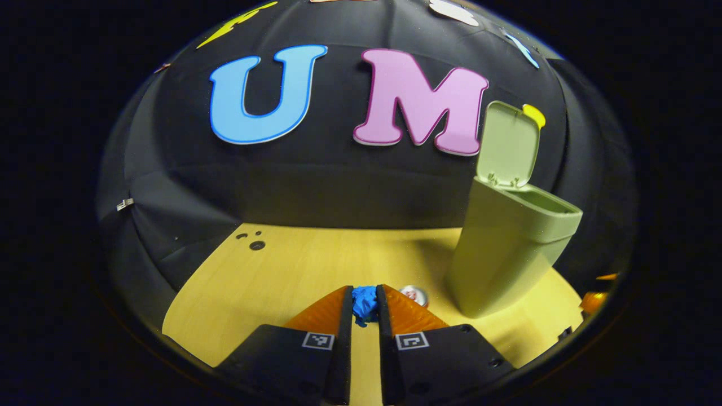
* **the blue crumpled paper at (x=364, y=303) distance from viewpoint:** 0.11 metres
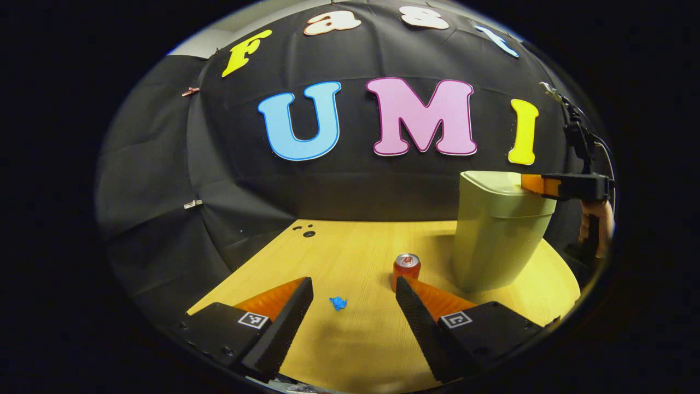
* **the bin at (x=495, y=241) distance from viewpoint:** 0.22 metres
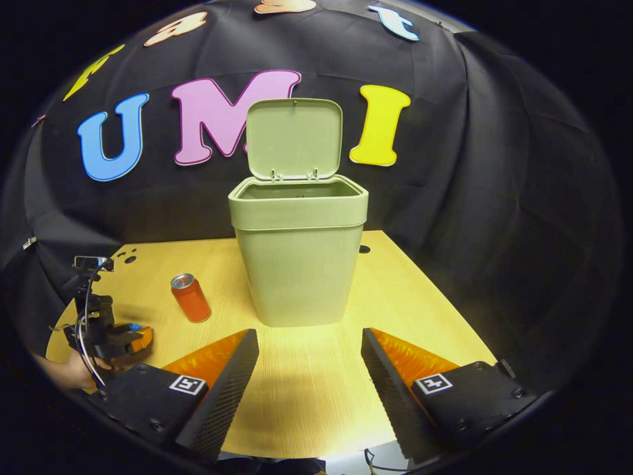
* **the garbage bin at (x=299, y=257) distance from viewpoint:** 0.29 metres
